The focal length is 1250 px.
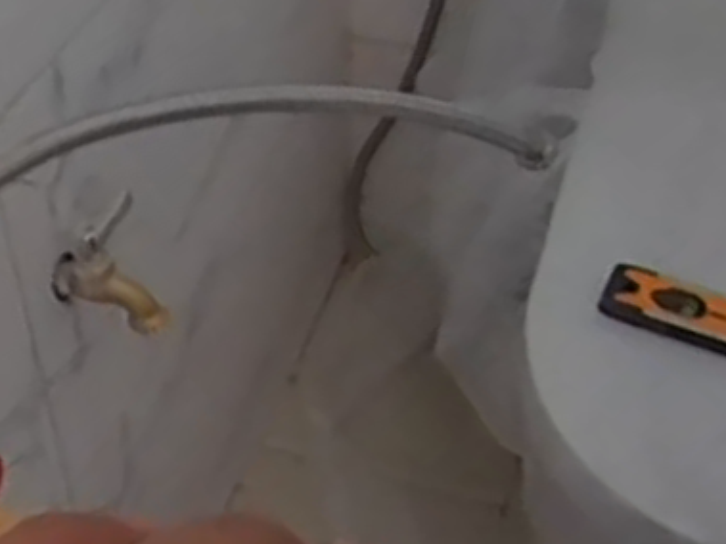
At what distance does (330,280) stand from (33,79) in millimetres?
713

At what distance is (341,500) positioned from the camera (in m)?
1.169

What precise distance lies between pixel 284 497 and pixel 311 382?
0.123 meters

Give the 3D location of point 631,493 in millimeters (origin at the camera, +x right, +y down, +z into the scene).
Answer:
(156, 129, 720)

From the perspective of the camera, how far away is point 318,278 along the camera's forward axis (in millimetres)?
1337

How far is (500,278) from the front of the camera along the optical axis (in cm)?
89.8

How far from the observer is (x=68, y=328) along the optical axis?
0.794m

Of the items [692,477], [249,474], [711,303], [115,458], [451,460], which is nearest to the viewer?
[692,477]

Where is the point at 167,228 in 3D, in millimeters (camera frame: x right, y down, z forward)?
(-142, -31, 920)

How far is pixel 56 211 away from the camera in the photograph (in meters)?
0.751

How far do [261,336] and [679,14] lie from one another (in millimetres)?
495

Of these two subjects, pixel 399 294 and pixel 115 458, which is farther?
pixel 399 294

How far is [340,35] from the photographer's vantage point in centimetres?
125.2

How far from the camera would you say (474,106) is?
109.3 cm

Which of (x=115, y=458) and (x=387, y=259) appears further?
(x=387, y=259)

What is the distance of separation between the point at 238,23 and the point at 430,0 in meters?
0.190

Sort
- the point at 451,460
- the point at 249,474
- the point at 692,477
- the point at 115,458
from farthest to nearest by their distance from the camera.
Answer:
1. the point at 249,474
2. the point at 451,460
3. the point at 115,458
4. the point at 692,477

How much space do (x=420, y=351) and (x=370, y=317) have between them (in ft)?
0.368

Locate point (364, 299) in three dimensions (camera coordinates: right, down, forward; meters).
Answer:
(0.002, 0.029, 1.288)

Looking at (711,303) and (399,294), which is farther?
(399,294)

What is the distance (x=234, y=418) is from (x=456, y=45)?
1.349 feet

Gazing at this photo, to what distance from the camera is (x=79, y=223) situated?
767 millimetres

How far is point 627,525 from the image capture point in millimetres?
727
